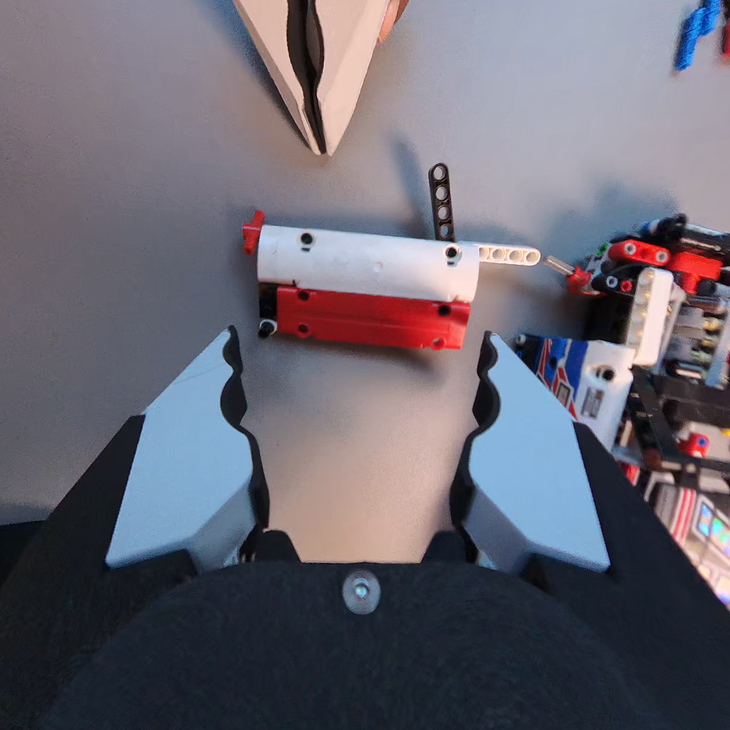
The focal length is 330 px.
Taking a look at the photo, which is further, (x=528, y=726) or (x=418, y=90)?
(x=418, y=90)

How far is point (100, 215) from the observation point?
5.89 inches

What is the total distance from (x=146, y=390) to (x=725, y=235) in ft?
0.934

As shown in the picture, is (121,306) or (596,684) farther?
(121,306)

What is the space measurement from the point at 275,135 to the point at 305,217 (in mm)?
38

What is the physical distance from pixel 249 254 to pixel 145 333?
0.218 feet

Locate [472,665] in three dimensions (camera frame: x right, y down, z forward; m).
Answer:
(0.014, 0.038, 0.044)

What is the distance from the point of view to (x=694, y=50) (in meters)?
0.160

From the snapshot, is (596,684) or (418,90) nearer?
(596,684)

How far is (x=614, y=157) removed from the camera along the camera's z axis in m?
0.167

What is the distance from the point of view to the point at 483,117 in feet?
0.520

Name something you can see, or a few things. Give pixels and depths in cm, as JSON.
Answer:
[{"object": "grey table", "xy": [96, 219], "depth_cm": 15.0}, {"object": "red axle", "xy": [253, 232], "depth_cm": 14.4}, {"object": "white beam", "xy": [509, 255], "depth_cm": 15.8}, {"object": "big truck", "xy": [662, 348], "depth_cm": 14.2}, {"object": "black beam", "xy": [442, 202], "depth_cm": 14.7}]

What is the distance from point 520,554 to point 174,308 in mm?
167

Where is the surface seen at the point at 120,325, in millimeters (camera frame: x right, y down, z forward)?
(-117, -20, 158)

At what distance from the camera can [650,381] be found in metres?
0.136

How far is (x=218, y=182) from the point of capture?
0.152 meters

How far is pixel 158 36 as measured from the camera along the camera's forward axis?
140 millimetres

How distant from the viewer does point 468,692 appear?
4.2 cm
